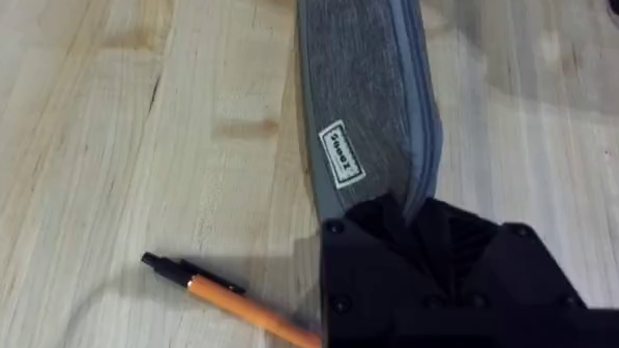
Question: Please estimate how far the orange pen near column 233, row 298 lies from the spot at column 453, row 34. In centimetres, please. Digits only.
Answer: 27.0

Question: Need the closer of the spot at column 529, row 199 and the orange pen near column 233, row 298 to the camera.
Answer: orange pen near column 233, row 298

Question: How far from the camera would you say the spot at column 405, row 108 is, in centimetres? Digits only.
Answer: 19.6

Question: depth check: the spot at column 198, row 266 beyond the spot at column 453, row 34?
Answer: No

